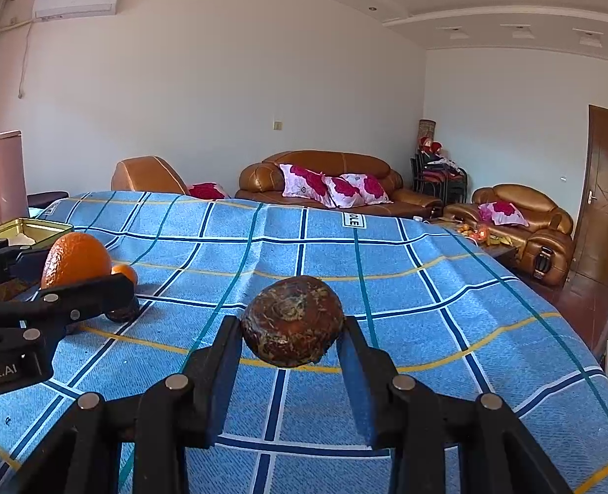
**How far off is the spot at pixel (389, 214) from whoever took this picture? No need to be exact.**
2.8 meters.

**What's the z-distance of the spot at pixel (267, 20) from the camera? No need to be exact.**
2.4 meters.

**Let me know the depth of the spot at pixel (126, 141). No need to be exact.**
2.2 meters.

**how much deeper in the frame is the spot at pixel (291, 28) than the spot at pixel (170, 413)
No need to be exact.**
2.6 meters.

